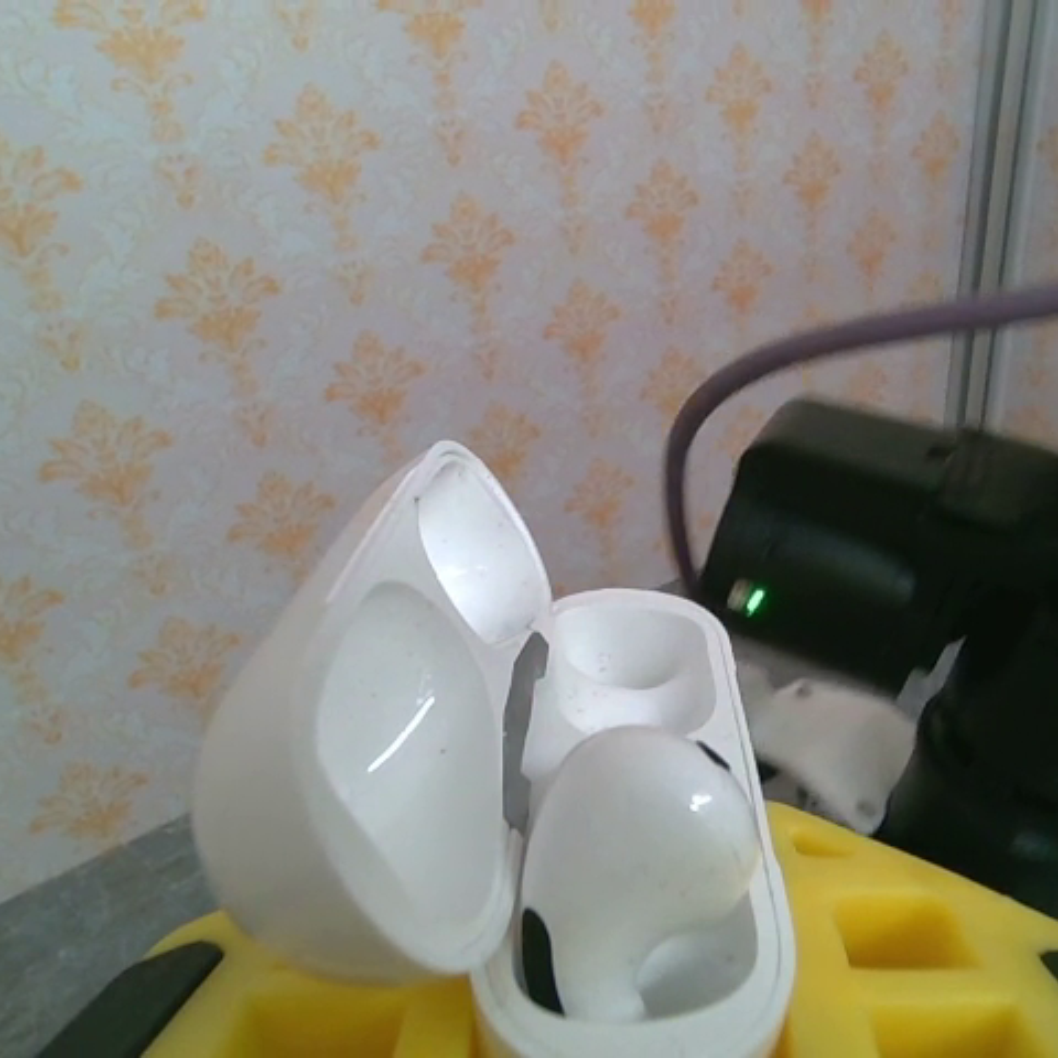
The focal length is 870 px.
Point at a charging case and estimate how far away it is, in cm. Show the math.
Location: (358, 847)
Edge pixels: (270, 633), (791, 984)
Size in the image = √((791 - 270)² + (984 - 633)²) = 628 px
Actual size ≈ 4.1 cm
Distance = focal length · actual size / size in the image = 870 · 4.1 / 628 = 5.7 cm
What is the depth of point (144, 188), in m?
0.398
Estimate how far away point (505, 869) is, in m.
0.064
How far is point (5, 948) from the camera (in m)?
0.442
